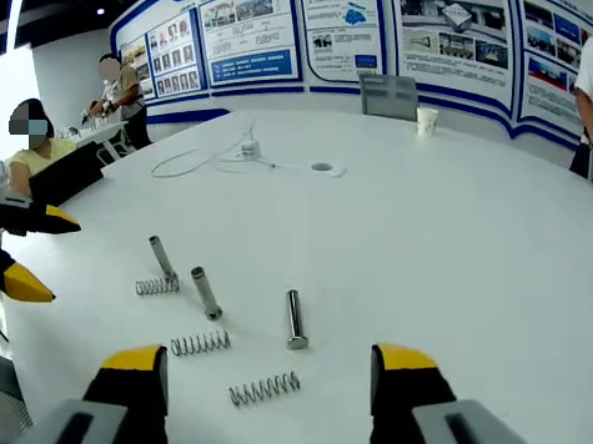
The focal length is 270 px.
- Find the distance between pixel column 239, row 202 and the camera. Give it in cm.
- In this image, the depth of pixel column 239, row 202 is roughly 41.4 centimeters.
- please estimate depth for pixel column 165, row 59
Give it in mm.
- Pixel column 165, row 59 lies at roughly 2691 millimeters from the camera.
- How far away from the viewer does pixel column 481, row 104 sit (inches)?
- From where the picture was taken, pixel column 481, row 104 is about 58.5 inches away.
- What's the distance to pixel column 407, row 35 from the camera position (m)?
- The distance from the camera to pixel column 407, row 35 is 1.482 meters.
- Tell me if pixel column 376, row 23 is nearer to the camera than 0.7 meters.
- no
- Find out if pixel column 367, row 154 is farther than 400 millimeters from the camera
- yes
